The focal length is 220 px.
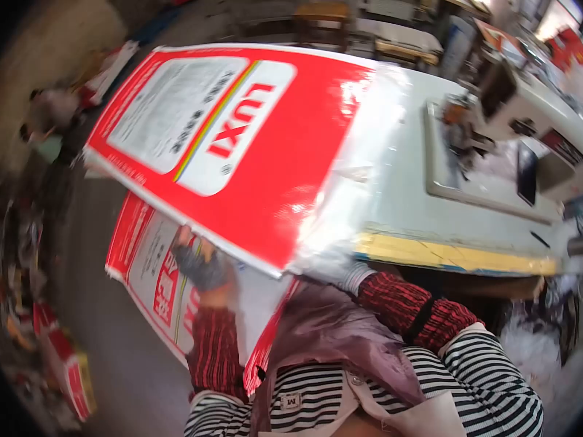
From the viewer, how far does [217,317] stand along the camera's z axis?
1.121 ft

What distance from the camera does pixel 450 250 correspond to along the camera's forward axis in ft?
1.23

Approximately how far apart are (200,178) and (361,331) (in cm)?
46.8

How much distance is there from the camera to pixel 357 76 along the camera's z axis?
1.581 feet

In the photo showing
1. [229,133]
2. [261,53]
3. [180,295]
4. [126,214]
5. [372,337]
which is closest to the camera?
[372,337]

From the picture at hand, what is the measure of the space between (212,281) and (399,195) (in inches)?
15.56

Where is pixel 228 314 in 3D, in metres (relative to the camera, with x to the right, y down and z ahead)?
(-0.112, 0.170, 0.357)

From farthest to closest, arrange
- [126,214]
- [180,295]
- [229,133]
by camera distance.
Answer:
[126,214], [180,295], [229,133]

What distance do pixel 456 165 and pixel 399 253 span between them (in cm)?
22.1

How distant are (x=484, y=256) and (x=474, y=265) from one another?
33 mm

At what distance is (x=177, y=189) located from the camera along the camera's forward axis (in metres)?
0.50

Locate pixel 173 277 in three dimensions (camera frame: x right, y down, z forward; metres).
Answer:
(-0.392, 0.196, 0.647)

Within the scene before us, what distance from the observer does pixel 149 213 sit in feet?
2.93

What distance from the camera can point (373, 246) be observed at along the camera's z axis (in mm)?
409

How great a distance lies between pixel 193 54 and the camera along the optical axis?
59.9 cm

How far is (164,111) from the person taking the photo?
543 mm

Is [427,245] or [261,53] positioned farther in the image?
[261,53]

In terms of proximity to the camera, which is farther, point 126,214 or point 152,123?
point 126,214

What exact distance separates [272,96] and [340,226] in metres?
0.35

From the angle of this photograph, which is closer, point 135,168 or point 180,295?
point 135,168

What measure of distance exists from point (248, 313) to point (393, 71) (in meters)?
0.74

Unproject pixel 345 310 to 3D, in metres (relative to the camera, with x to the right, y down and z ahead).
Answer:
(0.117, 0.203, 0.451)

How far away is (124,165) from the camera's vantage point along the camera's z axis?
531 mm
